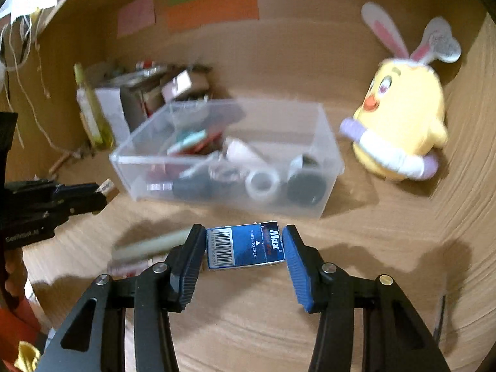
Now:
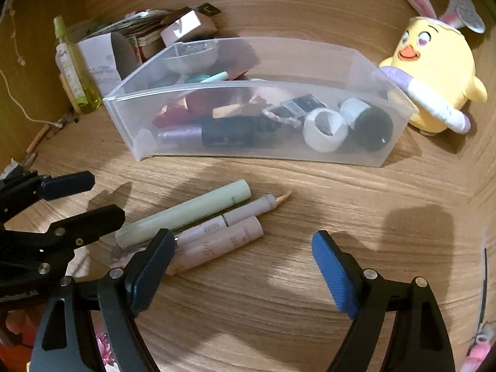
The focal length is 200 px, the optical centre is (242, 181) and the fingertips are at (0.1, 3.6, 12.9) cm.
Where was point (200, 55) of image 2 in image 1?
[191, 114]
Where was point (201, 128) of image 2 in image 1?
[172, 185]
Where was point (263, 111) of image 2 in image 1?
[211, 175]
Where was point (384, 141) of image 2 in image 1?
[316, 198]
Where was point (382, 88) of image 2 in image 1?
[329, 147]
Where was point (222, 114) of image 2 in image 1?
[188, 175]
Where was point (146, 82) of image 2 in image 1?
[151, 133]
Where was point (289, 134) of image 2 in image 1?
[240, 189]
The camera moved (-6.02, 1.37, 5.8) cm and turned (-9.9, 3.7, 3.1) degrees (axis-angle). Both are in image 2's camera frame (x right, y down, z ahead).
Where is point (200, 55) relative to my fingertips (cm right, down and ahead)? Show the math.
In image 1: (191, 114)
Lens distortion: large, but it mostly cancels out here
With the camera's turn undone = (191, 114) rotated by (9.9, -3.7, -3.1) degrees = (167, 75)
Disparity in x = 167 - 200 = -33 px
Pixels from centre = 167 - 242 = -75 px
Depth = (focal length × move right - pixels from centre × move ahead) / disparity = (200 × (-6.02) - (-75) × 5.8) / (-33) = (-1204 - (-435)) / (-33) = -769 / (-33) = 23.3 cm
Right of the camera ≈ -5.7 cm
Down from the camera ≈ -17.5 cm
From the fingertips = (right, down, depth) - fingertips = (-5.7, -17.5, 23.3) - (0.1, 3.6, 12.9) = (-5.8, -21.1, 10.4) cm
Between the fingers? no
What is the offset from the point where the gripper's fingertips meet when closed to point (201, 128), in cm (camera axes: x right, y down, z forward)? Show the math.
In image 1: (172, 185)
Lens distortion: small
With the camera's turn undone = (172, 185) rotated by (9.9, -3.7, -3.1) degrees = (156, 154)
Disparity in x = 156 - 201 = -45 px
Pixels from centre = 156 - 242 = -86 px
Depth = (focal length × move right - pixels from centre × move ahead) / disparity = (200 × (-6.02) - (-86) × 5.8) / (-45) = (-1204 - (-498.8)) / (-45) = -705.2 / (-45) = 15.7 cm
Right of the camera ≈ -3.3 cm
Down from the camera ≈ -4.3 cm
From the fingertips = (right, down, depth) - fingertips = (-3.3, -4.3, 15.7) - (0.1, 3.6, 12.9) = (-3.4, -7.9, 2.8) cm
Between the fingers? no
